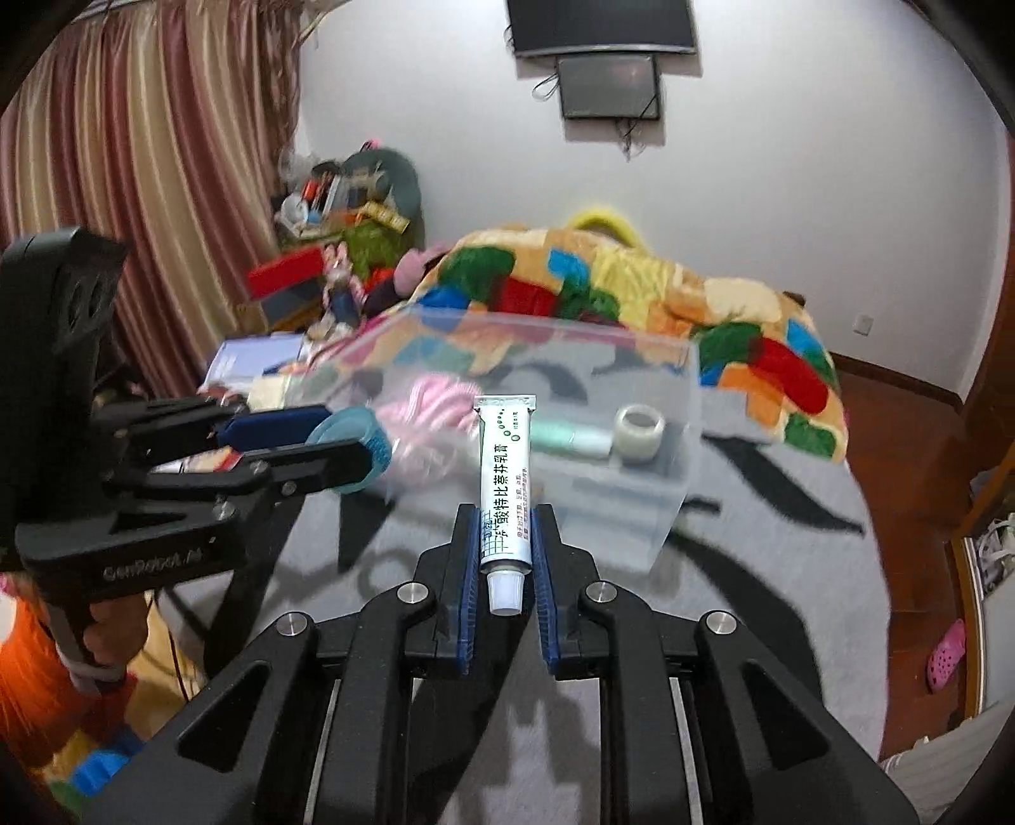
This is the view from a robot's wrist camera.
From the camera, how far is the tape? 0.160 meters
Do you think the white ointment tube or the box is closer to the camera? the white ointment tube
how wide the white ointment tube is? 0.016 meters
